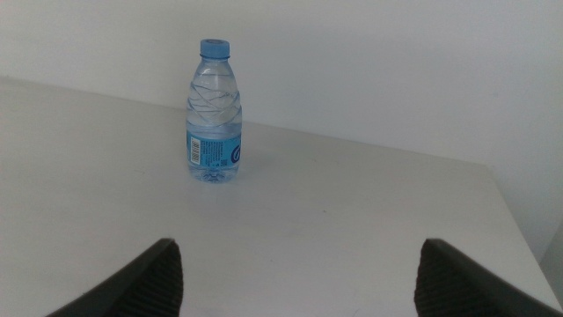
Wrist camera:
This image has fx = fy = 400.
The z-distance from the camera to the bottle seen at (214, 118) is 442mm.
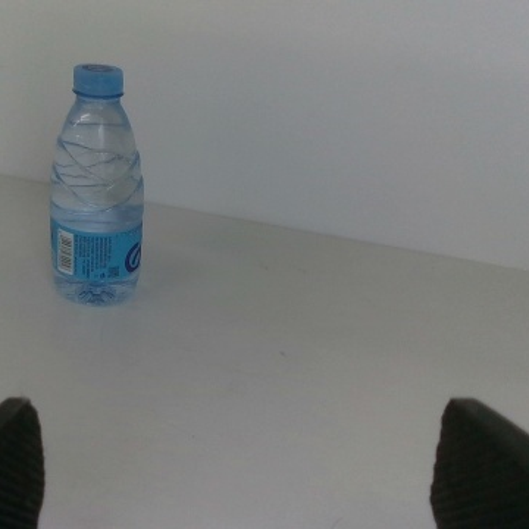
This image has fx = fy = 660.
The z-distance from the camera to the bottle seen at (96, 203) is 443mm.
